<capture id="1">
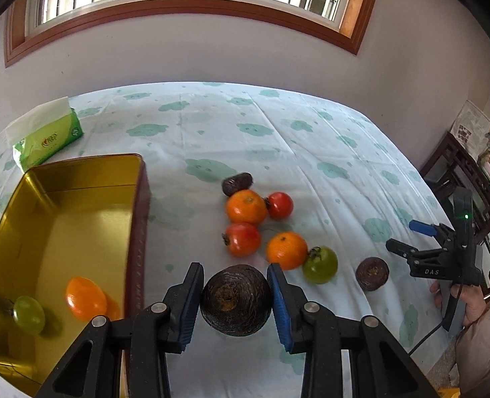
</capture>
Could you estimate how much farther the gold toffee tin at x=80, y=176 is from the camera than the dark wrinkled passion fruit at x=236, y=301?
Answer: 9.7 cm
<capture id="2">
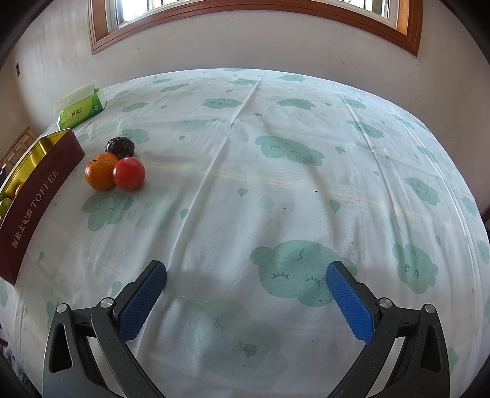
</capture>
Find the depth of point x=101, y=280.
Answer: 10.2 cm
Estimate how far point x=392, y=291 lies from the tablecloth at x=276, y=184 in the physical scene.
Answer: 13.0 cm
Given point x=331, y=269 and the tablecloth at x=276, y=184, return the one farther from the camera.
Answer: the tablecloth at x=276, y=184
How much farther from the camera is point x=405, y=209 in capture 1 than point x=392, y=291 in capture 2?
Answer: 22.1 cm
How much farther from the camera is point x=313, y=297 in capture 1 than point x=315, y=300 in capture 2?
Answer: 7.7 cm
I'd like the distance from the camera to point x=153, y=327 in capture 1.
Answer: 5.8 cm
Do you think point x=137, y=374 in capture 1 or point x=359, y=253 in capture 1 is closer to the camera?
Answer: point x=137, y=374 in capture 1
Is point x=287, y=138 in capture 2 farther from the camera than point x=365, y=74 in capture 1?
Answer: no
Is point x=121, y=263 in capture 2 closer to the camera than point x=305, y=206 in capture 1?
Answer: yes
